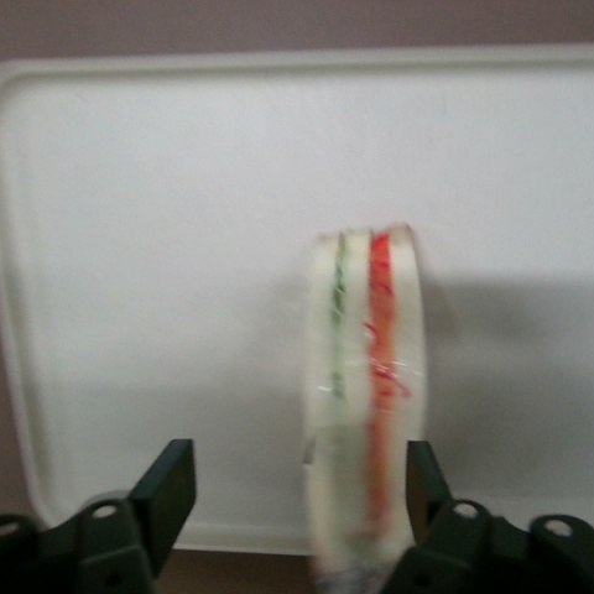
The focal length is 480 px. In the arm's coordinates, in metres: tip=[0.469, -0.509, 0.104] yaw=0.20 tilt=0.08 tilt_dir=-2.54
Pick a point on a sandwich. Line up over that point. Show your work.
Sandwich: pixel (366, 396)
Going straight down, the gripper lands at: (313, 421)
Gap right in the picture ≈ 0.021 m
Gap up in the picture ≈ 0.010 m
Picture right, in the arm's axes = (cos(yaw), sin(yaw)) = (cos(0.20), sin(0.20)) = (0.980, 0.199)
Picture up, in the arm's axes = (-sin(yaw), cos(yaw)) = (-0.199, 0.980)
Move = gap right × picture right + gap up × picture up = 0.021 × (0.980, 0.199) + 0.010 × (-0.199, 0.980) = (0.019, 0.014) m
Goal = tip + move = (0.469, -0.509) + (0.019, 0.014) = (0.488, -0.495) m
Distance to move = √(0.019² + 0.014²) = 0.024 m
Lined up before moving (within 0.02 m)? 0.024 ≥ 0.02, so no
